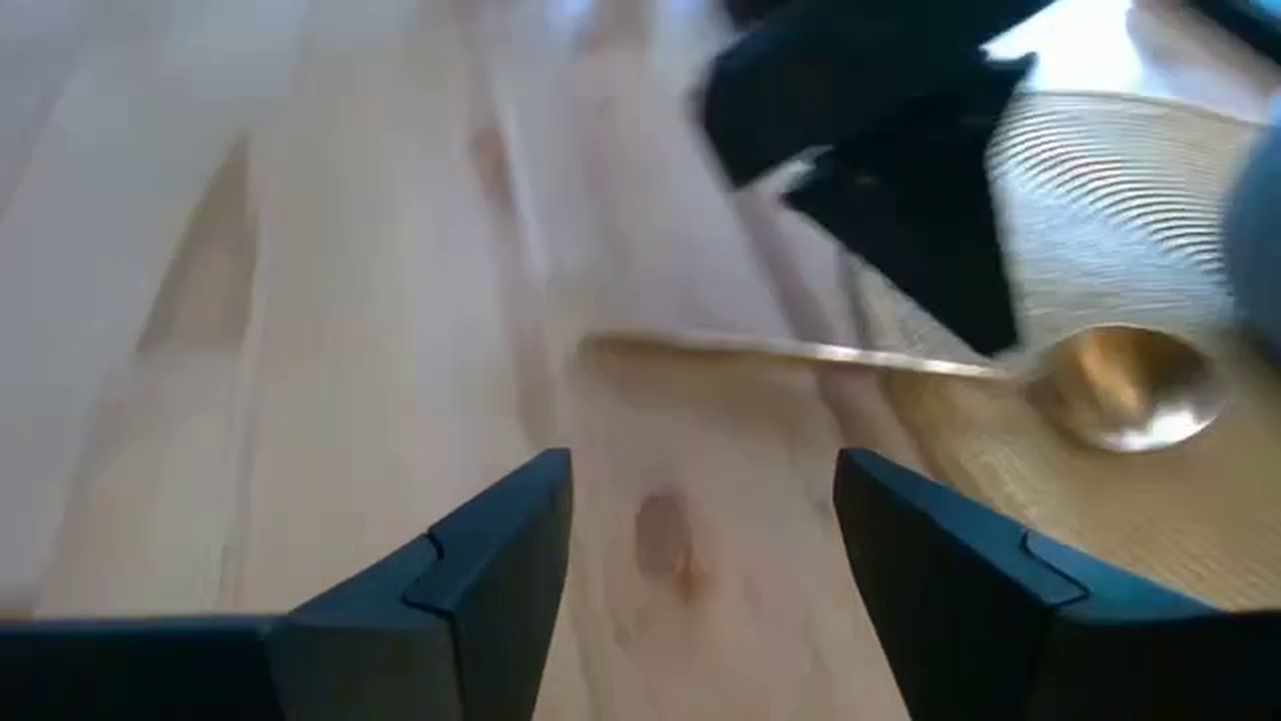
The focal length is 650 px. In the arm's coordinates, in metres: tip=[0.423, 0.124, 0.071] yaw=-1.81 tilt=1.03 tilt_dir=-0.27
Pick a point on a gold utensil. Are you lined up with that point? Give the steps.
Gold utensil: at (1123, 381)
Going straight down, the gripper lands at: (678, 616)
Error right in the image ≈ 0.165 m
Error up in the image ≈ 0.087 m
Image right, in the arm's axes = (cos(yaw), sin(yaw)) = (cos(-1.81), sin(-1.81)) = (-0.237, -0.972)
Image up, in the arm's axes = (-sin(yaw), cos(yaw)) = (0.972, -0.237)
Move = error right × image right + error up × image up = 0.165 × (-0.237, -0.972) + 0.087 × (0.972, -0.237) = (0.045, -0.181) m
Goal = tip + move = (0.423, 0.124) + (0.045, -0.181) = (0.468, -0.057) m
Length of the move = √(0.045² + (-0.181)²) = 0.187 m
Lined up (within 0.02 m)? 0.187 ≥ 0.02, so no
